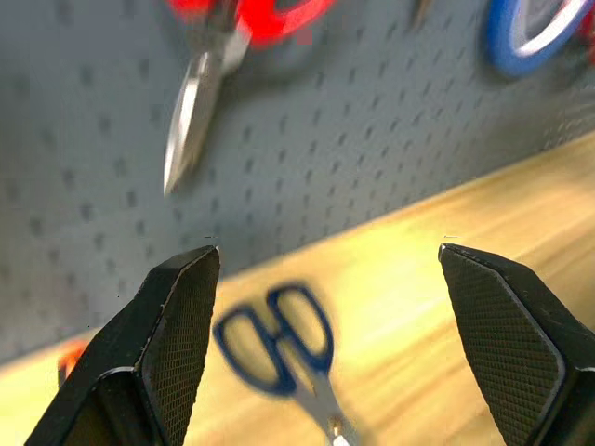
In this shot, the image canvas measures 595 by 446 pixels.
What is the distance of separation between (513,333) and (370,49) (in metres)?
0.209

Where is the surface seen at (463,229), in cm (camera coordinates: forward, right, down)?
(34.5, 15.8, 0.4)

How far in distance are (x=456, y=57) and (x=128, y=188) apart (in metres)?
0.252

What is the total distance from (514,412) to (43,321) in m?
0.279

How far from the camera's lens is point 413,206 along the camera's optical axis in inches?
14.12

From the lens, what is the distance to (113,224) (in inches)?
8.79

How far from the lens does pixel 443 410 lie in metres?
0.238

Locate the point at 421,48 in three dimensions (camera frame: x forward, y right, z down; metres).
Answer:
(0.254, 0.087, -0.125)

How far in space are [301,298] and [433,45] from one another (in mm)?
210

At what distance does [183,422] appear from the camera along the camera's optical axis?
2.88 inches

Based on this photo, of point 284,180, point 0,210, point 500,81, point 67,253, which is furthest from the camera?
point 500,81

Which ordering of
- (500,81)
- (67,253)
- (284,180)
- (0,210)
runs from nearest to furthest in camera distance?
(0,210) < (67,253) < (284,180) < (500,81)

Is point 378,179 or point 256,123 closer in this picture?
point 256,123

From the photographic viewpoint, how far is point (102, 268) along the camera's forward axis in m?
0.242

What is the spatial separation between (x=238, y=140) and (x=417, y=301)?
188mm

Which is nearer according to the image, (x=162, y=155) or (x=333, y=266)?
(x=162, y=155)

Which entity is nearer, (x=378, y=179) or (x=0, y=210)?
(x=0, y=210)

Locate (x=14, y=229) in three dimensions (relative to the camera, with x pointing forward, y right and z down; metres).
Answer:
(0.196, -0.153, 0.002)

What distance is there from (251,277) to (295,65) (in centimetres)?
16.3

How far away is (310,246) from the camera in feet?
1.083

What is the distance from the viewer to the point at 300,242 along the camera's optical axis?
1.072ft

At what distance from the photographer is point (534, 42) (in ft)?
0.947

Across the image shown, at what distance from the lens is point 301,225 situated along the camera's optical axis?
12.43 inches
